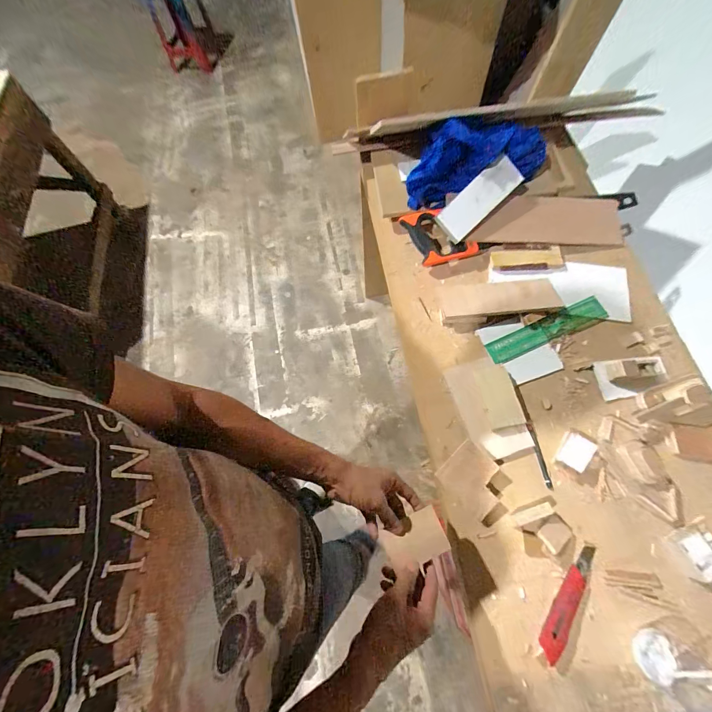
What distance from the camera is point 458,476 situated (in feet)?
1.813

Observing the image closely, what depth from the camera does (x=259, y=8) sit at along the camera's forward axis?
1.133 meters

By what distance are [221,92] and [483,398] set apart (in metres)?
2.017

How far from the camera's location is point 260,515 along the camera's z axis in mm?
337

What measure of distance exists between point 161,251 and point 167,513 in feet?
6.475

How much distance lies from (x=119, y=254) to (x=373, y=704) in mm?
2353

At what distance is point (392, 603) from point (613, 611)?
36.7cm

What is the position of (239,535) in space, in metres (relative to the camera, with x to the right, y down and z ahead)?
(-0.106, 0.163, 0.293)

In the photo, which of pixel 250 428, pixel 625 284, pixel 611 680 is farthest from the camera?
pixel 625 284

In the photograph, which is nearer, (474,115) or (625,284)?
(474,115)

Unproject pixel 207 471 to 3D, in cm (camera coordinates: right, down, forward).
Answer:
(-13.3, 10.3, 28.8)

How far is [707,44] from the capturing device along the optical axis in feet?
2.479

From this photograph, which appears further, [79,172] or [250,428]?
[79,172]

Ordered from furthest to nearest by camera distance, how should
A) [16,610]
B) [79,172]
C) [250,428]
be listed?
[79,172] → [250,428] → [16,610]

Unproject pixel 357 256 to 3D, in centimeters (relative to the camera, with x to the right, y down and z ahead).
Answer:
(0.6, -53.5, 171.9)

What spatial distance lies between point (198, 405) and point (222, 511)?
15.0cm

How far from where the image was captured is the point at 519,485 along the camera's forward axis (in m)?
0.560

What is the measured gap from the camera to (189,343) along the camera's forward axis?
161.3 centimetres

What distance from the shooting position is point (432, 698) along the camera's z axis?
109.0cm

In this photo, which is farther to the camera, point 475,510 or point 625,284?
point 625,284

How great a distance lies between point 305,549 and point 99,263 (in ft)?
6.920

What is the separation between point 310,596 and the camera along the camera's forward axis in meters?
0.375

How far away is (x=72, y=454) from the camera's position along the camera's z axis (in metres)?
0.186
